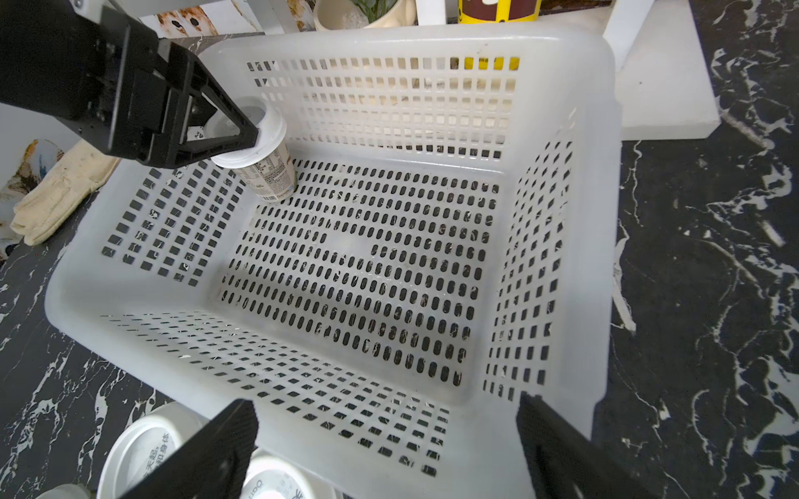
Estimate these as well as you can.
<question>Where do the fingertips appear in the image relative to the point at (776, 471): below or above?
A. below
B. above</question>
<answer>B.</answer>
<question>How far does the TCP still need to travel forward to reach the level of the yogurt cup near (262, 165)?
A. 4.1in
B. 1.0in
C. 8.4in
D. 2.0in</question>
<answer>C.</answer>
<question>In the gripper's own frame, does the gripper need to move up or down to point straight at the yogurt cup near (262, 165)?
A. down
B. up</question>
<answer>B.</answer>
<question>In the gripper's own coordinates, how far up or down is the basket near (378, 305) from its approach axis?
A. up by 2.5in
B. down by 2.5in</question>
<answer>B.</answer>
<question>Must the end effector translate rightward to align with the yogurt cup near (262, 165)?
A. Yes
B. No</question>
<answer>B.</answer>
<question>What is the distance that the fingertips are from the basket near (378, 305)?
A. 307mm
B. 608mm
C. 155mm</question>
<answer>C.</answer>
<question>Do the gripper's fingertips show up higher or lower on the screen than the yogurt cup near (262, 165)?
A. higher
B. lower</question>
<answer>B.</answer>
